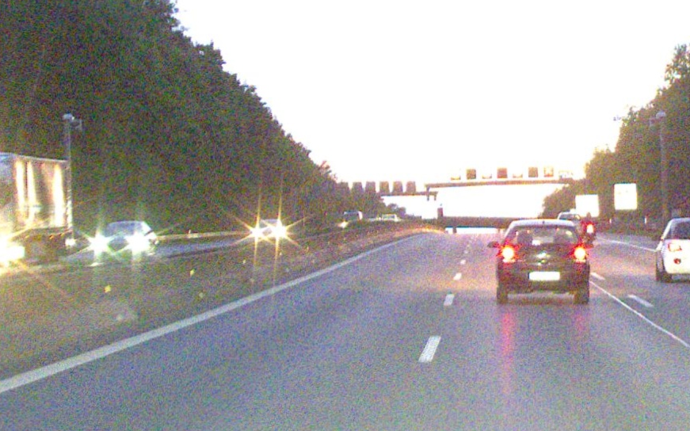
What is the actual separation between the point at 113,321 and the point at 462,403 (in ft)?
41.8

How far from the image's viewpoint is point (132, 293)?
36970mm

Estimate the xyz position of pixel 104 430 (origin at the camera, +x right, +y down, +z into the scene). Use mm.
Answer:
(-1672, 1492, 19089)

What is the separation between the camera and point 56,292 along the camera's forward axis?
30.8 m

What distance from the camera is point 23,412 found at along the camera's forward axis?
2108 cm

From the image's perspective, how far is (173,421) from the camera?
65.9ft

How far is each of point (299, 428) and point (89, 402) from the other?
309 cm

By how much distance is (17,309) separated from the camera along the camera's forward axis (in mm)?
28289

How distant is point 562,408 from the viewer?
70.2ft

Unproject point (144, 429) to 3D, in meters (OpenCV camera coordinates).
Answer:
(-1.41, 1.49, 19.15)

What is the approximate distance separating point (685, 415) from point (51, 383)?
20.4 feet

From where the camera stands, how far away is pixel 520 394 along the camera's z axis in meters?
23.2

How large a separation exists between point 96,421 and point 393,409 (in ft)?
8.32

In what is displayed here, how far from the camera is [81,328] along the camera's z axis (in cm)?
3168

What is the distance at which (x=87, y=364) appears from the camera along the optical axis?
2730 centimetres

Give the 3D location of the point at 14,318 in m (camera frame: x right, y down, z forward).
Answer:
(-3.42, 1.06, 28.33)

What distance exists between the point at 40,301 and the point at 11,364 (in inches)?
115
